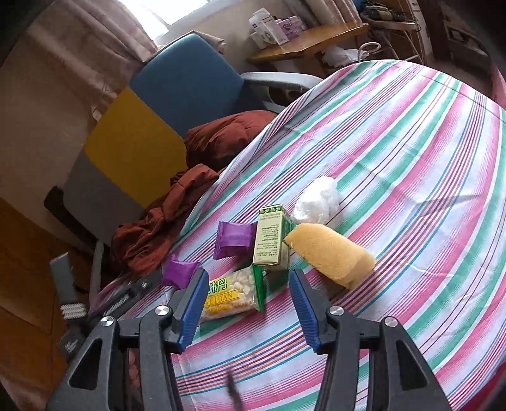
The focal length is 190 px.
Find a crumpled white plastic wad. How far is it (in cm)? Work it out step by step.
Pixel: (317, 201)
Edges: (303, 191), (332, 215)
Size in the image = sqrt((332 - 303)^2 + (215 - 191)^2) = 38 px
Real size: about 4.1 cm
Depth = focal length * real size / size in the image = 190 * 4.1 / 38 = 20.5 cm
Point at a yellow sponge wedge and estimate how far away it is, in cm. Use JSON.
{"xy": [331, 256], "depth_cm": 14.0}
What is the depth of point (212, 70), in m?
0.63
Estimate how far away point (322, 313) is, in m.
0.08
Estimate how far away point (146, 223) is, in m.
0.35
